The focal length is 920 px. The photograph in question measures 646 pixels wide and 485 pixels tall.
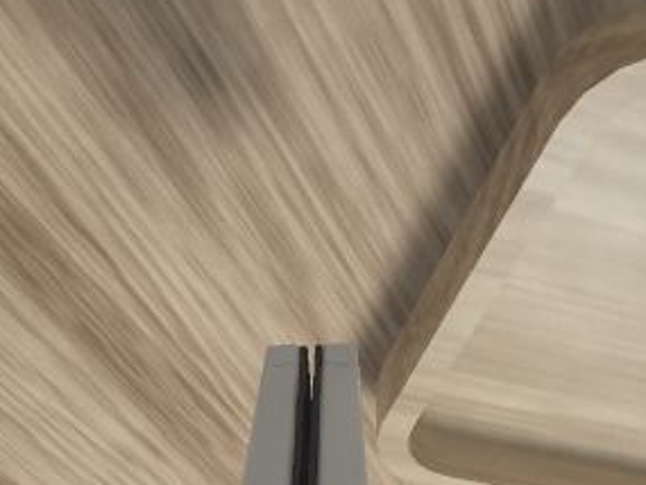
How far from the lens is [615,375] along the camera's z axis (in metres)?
0.170

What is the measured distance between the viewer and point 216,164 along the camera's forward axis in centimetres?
14.2

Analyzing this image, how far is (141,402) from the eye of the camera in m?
0.184

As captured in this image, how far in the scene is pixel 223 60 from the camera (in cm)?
12.8

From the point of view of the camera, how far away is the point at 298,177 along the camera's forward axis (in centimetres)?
14.3

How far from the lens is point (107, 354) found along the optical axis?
175mm

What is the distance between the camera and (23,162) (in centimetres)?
14.3
